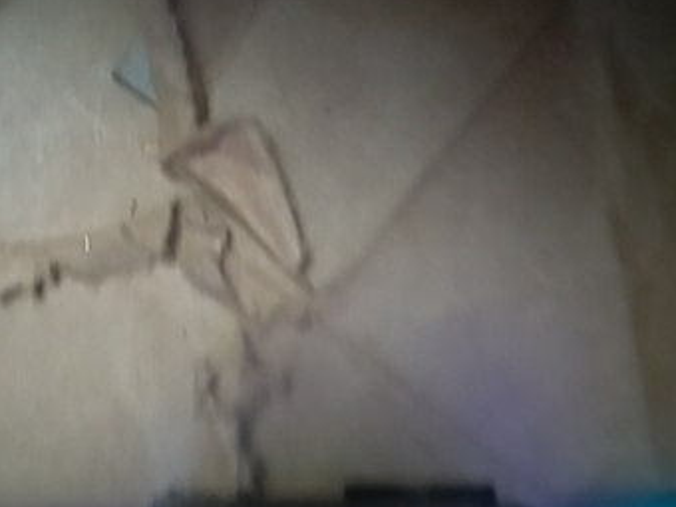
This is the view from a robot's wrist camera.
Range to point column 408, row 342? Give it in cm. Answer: 8.2 cm
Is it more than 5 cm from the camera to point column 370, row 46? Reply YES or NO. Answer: YES
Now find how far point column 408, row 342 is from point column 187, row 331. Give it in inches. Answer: 1.1 in
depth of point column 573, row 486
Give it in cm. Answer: 8.0 cm
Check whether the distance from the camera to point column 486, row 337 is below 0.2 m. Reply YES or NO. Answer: YES
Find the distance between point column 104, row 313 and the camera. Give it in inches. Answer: 3.2 in
